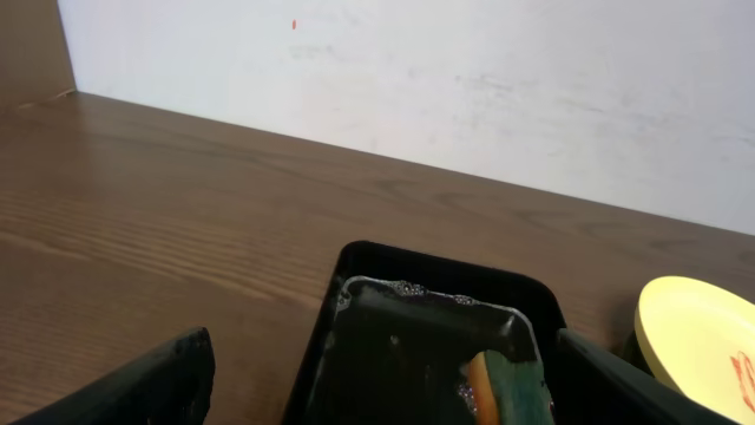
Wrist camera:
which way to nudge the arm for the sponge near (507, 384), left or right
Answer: Right.
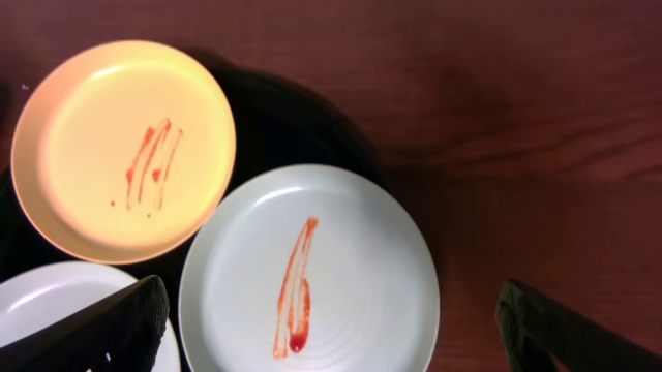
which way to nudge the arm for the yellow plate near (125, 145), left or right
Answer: Left.
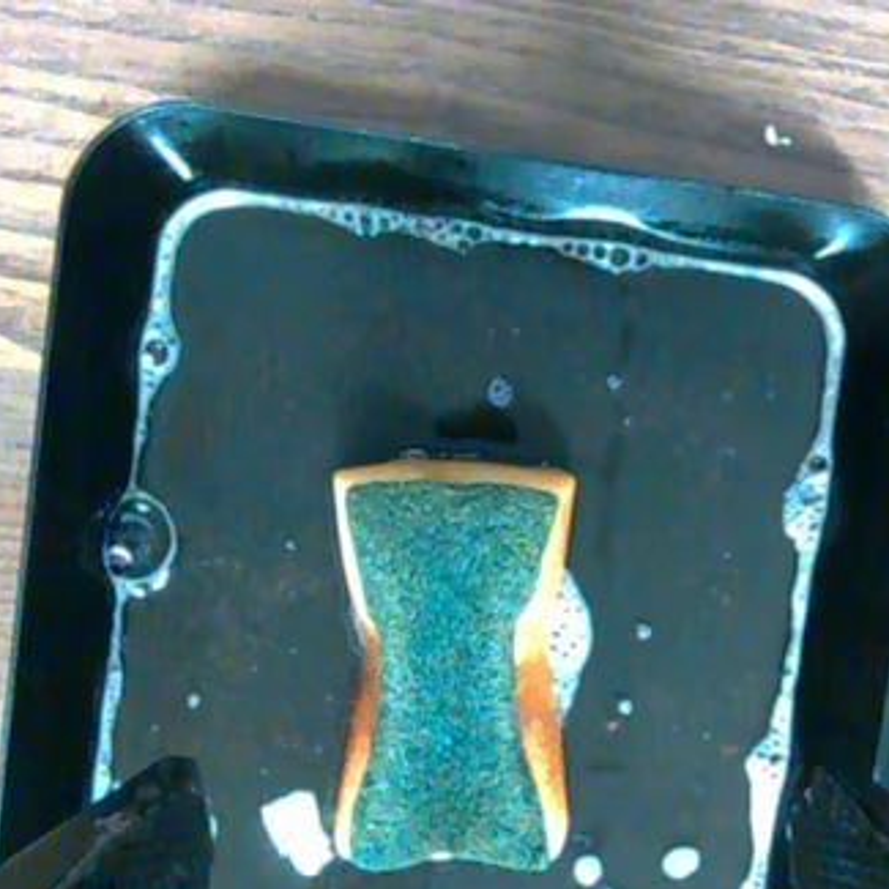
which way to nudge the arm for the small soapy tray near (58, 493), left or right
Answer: Left.
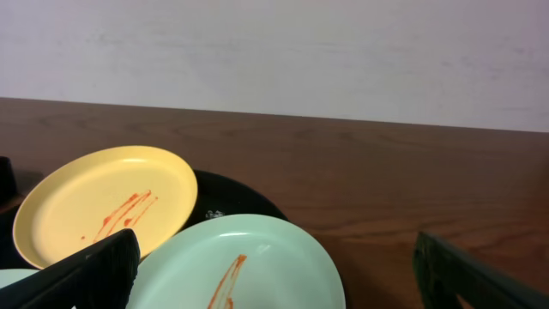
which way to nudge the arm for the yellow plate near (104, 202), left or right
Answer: Left.
